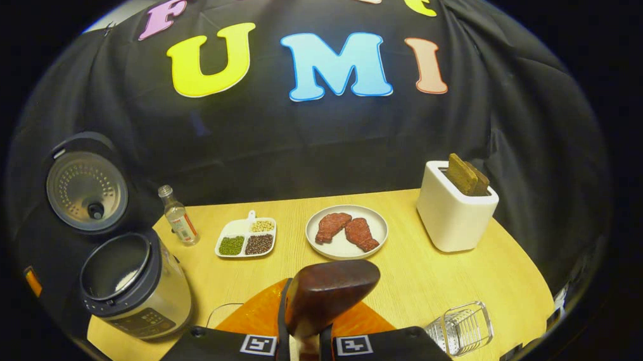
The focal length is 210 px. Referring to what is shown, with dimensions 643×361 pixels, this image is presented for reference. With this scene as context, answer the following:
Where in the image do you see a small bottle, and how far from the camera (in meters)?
[178,216], 0.413 meters

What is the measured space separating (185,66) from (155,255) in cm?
64.9

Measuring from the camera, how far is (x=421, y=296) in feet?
0.929

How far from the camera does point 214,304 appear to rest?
286 mm

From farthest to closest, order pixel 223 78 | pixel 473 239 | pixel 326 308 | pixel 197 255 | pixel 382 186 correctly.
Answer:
1. pixel 382 186
2. pixel 223 78
3. pixel 197 255
4. pixel 473 239
5. pixel 326 308

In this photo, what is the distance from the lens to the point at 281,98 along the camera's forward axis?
57.8 centimetres

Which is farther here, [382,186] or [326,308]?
[382,186]

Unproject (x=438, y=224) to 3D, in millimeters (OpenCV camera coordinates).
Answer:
(266, 106, 396)

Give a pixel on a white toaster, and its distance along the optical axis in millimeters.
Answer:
(455,208), 330 millimeters

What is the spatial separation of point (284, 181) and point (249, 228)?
0.235 meters

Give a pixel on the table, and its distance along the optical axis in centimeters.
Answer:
(444, 281), 30.5 centimeters

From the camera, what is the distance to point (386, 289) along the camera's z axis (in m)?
0.315

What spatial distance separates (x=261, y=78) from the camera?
0.541 metres

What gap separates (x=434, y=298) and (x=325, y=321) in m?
0.346

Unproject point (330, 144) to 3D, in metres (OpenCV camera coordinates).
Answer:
(0.030, -0.134, 0.656)

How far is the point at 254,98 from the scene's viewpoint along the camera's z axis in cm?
56.3

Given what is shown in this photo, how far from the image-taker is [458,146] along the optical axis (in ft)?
2.389

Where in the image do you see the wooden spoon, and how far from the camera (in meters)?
(324, 296), 0.058 meters

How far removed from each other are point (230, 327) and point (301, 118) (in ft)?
2.052

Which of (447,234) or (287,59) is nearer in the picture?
(447,234)

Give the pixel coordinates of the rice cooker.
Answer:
(137, 286)

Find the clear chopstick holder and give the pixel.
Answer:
(462, 329)

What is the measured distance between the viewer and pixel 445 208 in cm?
36.7
